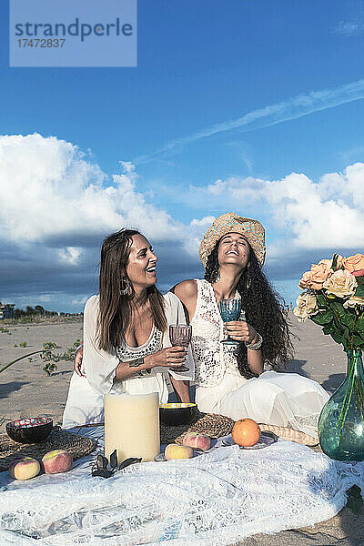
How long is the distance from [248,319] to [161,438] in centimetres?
251

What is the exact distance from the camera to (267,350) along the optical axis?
496cm

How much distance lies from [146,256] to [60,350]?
9616mm

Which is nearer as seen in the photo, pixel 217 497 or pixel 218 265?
pixel 217 497

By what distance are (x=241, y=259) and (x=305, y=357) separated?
6.25m

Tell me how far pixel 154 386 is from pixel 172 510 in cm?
162

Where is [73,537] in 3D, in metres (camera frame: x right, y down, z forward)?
(-0.42, 1.02, 2.07)

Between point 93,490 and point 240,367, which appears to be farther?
point 240,367

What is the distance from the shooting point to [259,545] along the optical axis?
230 cm

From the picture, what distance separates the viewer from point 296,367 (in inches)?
355

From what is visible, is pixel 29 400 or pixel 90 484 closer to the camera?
pixel 90 484

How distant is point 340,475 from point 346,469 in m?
0.10

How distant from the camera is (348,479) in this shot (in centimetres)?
268

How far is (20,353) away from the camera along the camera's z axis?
12.3m

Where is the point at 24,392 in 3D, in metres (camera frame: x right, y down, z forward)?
(-2.10, 1.59, 7.12)

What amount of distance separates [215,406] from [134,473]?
2.31 m

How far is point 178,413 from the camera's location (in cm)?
276

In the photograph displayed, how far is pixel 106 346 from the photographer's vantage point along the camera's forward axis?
362 centimetres

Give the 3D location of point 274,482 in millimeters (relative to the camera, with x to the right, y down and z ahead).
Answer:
(401, 910, 2326)

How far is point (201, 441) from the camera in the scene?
2504 mm

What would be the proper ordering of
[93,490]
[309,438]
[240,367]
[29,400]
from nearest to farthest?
[93,490] → [309,438] → [240,367] → [29,400]

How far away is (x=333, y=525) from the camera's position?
254cm

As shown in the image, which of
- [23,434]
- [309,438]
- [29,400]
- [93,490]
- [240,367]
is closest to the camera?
[93,490]
